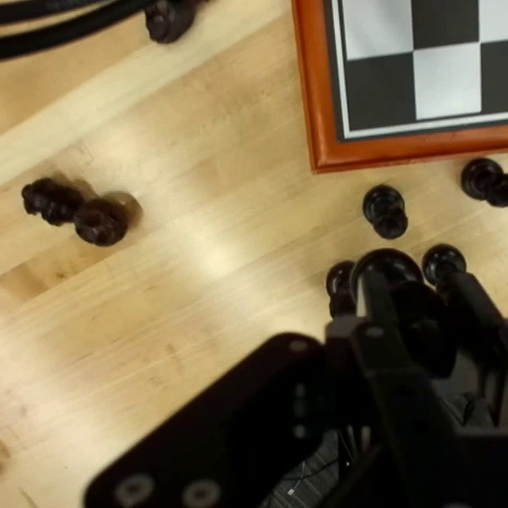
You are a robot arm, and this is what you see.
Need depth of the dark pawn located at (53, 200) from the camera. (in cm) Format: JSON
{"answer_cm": 34.3}
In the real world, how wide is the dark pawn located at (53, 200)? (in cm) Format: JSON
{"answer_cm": 2.4}
